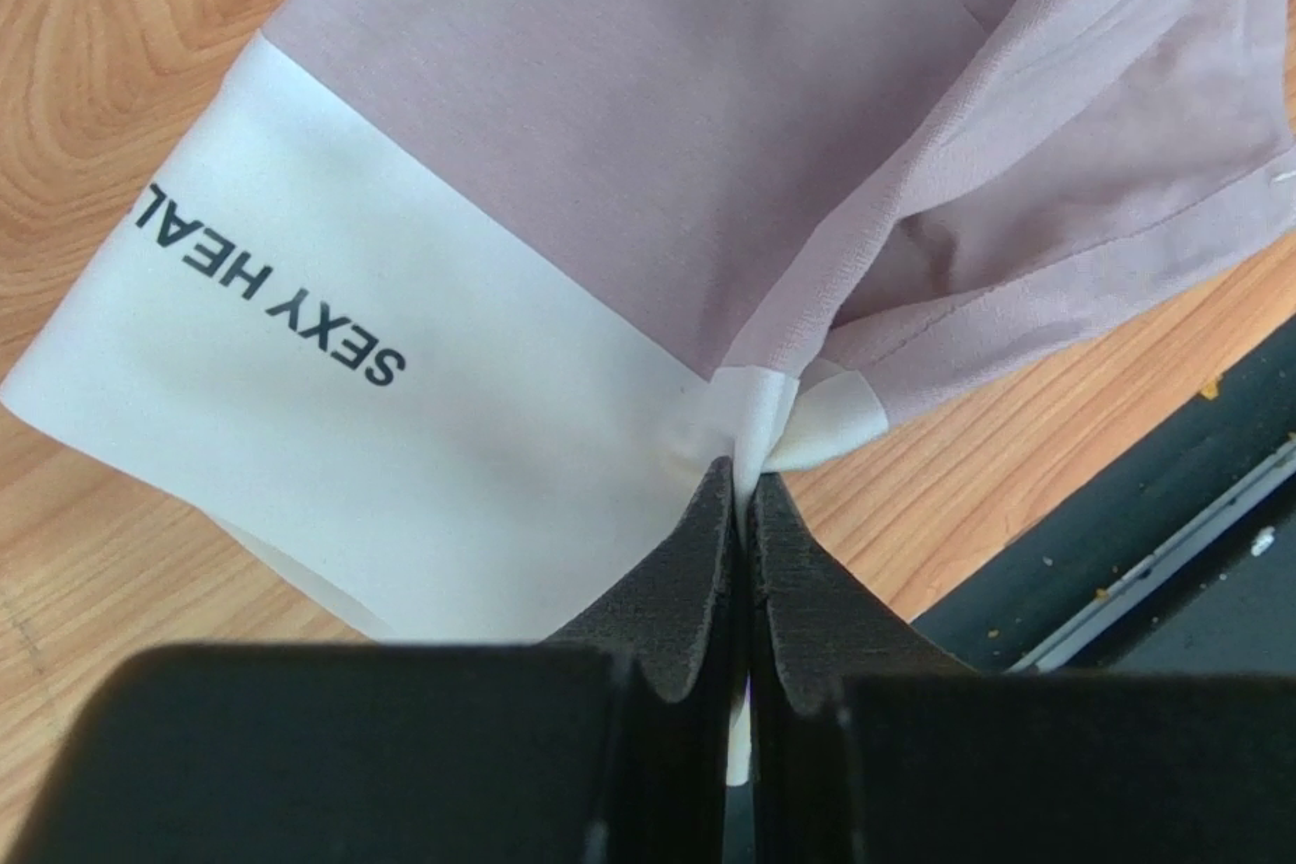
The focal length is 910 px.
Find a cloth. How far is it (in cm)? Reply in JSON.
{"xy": [696, 147], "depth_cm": 16.8}
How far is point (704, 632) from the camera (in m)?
0.081
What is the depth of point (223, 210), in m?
0.149
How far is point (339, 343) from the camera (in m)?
0.155
